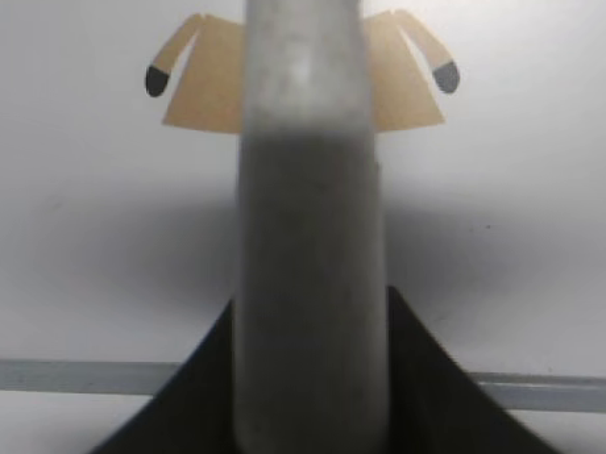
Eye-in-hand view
Query: Tell me if point (73, 57) is farther away than point (405, 386). Reply YES or NO.
Result: YES
Query: Point (600, 126) or point (110, 192), which one's closer?
Result: point (600, 126)
Query: Depth of point (589, 305) from the viewer in m?
Result: 0.137 m
Query: Estimate how far from the lens point (524, 198) is. In m, please.
Result: 0.135 m
Query: Camera-to-point (46, 437) range in m?
Result: 0.174 m
